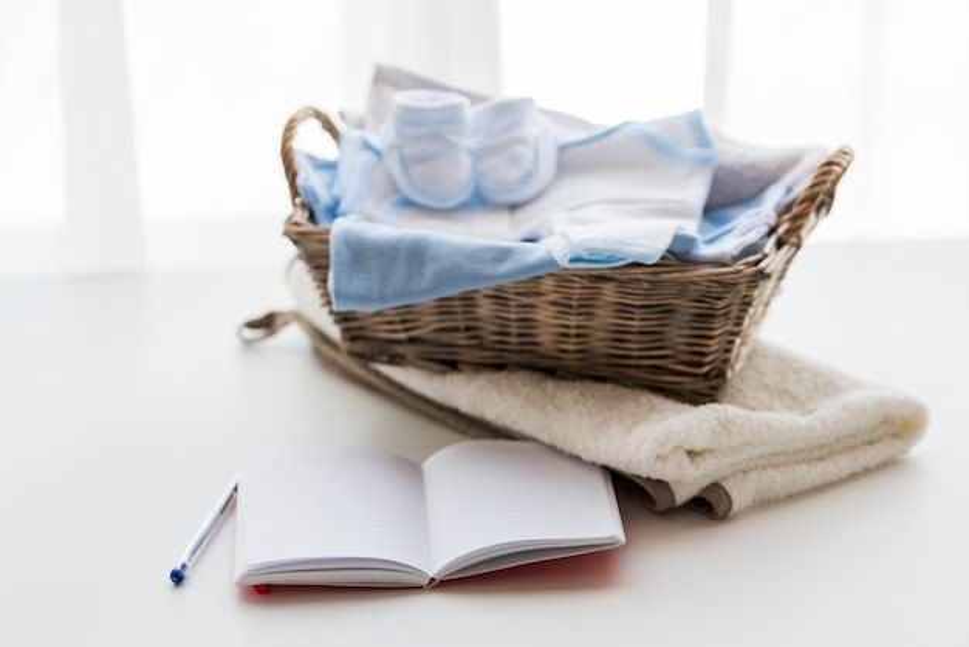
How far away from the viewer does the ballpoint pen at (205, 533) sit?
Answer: The range from the camera to the ballpoint pen at (205, 533) is 129.5 centimeters.
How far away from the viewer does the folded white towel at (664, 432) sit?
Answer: The range from the camera to the folded white towel at (664, 432) is 129.5 centimeters.
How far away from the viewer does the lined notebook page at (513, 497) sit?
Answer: The range from the camera to the lined notebook page at (513, 497) is 129.1 centimeters.
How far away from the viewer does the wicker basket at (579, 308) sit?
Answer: The range from the camera to the wicker basket at (579, 308) is 138.0 centimeters.
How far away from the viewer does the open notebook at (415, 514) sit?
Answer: The range from the camera to the open notebook at (415, 514) is 129.5 centimeters.
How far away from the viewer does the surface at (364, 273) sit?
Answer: The range from the camera to the surface at (364, 273) is 139.8 centimeters.
